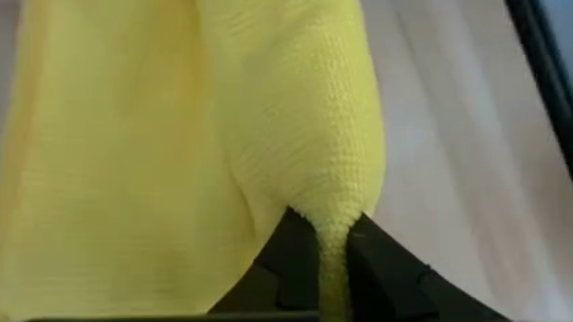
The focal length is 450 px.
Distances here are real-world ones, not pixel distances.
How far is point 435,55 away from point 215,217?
139mm

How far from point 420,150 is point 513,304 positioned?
83mm

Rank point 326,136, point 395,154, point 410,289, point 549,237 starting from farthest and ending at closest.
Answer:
point 549,237, point 395,154, point 326,136, point 410,289

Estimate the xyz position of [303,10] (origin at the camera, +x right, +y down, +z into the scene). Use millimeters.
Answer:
(5, -41, 120)

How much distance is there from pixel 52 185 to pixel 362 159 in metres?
0.083

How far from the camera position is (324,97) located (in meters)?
0.110

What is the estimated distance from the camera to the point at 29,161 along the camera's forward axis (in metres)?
0.119

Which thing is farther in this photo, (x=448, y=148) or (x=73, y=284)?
(x=448, y=148)

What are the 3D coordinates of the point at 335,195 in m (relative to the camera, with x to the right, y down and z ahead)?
(0.011, 0.008, 0.101)

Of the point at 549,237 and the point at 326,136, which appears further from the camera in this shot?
the point at 549,237

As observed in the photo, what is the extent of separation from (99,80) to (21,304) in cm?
6.5

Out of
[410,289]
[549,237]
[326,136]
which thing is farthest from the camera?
[549,237]

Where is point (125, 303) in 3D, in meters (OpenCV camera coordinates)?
(-0.044, 0.039, 0.123)

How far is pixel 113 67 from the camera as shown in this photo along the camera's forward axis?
0.136 metres

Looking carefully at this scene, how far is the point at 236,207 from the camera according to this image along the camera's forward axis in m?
0.139

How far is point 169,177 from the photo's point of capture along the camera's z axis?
0.447 feet

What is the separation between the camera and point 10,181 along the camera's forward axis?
11.7 cm

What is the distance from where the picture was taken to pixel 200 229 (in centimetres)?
13.5

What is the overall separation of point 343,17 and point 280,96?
28 mm

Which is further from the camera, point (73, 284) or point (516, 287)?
point (516, 287)

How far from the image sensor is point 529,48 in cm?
25.7

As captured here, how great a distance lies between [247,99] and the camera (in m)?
0.124

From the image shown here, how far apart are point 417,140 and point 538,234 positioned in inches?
3.40
